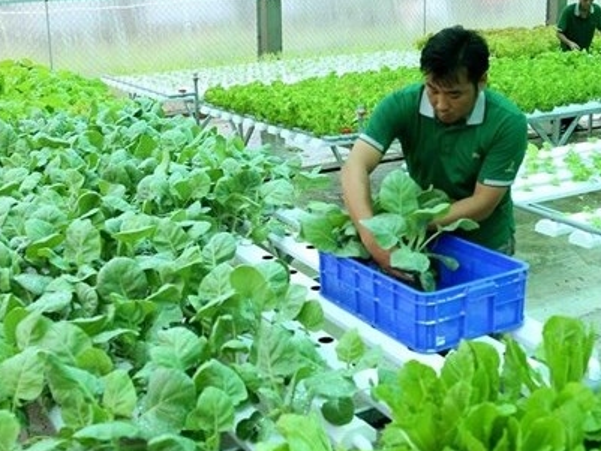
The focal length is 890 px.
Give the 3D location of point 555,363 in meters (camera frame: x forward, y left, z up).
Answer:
(1.47, -0.42, -0.23)

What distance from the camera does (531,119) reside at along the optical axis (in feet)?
17.8

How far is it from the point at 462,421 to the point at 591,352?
0.41 metres

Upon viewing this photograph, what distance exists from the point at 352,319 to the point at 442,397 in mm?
906

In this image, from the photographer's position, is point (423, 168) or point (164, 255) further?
point (423, 168)

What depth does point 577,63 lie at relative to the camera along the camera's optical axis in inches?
261

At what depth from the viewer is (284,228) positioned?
2.86m

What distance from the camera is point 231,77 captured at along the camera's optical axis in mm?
7103

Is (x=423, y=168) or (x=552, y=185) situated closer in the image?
(x=423, y=168)

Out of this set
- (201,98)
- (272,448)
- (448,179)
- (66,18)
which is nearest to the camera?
(272,448)

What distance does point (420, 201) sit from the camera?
2479 mm

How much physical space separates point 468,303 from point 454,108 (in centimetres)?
77

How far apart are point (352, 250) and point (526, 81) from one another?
371 cm

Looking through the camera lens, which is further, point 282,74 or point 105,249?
point 282,74

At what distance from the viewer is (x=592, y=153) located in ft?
14.2

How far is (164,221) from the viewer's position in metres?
2.33

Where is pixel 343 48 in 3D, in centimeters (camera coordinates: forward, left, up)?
(919, -45, 183)

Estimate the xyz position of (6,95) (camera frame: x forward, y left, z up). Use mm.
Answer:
(5066, 1671, 742)

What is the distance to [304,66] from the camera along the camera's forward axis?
753 cm

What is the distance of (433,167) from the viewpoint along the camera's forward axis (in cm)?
281

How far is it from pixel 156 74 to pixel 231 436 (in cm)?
615

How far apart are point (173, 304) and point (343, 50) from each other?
751 centimetres

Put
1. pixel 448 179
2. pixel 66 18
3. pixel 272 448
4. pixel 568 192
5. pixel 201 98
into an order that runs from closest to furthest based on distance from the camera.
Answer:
1. pixel 272 448
2. pixel 448 179
3. pixel 568 192
4. pixel 201 98
5. pixel 66 18
